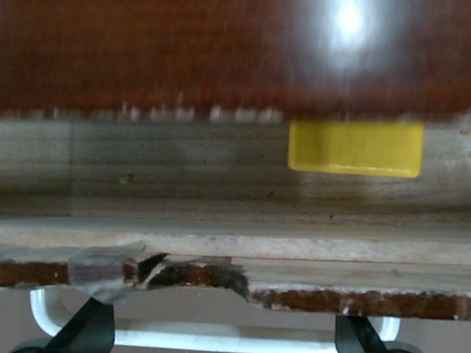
the handle near (228, 336) approach depth from the gripper tips (m) = 0.02
shift to point the jaws at the nearly shut drawer near (228, 252) (m) = right: 0.00, up: 0.04
